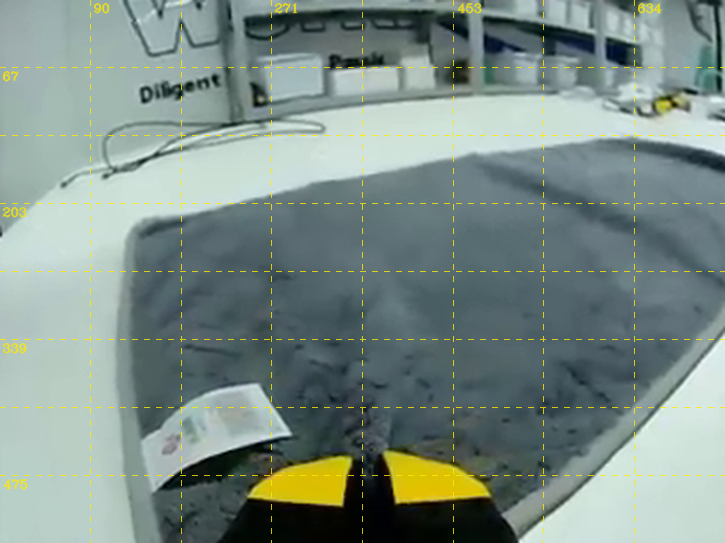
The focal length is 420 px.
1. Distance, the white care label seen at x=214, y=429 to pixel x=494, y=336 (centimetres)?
11.4 centimetres
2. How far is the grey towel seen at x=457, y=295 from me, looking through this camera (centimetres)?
19.7 centimetres
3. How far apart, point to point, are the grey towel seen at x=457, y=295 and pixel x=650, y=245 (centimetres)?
14.9 centimetres
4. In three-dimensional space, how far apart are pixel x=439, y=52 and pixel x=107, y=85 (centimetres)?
242.0 centimetres
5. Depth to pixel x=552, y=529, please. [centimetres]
9.2 centimetres
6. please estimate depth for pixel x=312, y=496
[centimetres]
8.4 centimetres
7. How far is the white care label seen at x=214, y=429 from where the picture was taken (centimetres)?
13.1 centimetres
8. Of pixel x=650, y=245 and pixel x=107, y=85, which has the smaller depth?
pixel x=650, y=245
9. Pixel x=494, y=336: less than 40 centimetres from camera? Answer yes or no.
yes
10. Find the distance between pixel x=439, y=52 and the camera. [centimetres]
293.9 centimetres
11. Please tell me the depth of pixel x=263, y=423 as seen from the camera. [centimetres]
13.3 centimetres
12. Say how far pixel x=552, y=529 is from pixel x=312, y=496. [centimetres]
6.8 centimetres
